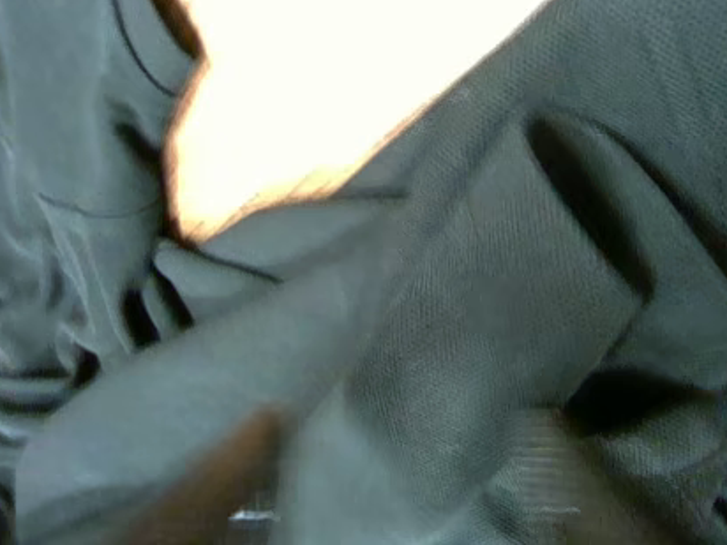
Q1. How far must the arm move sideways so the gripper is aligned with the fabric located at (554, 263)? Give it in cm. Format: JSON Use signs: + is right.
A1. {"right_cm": 2.8}

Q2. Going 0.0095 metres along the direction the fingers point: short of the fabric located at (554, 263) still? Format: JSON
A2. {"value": true}

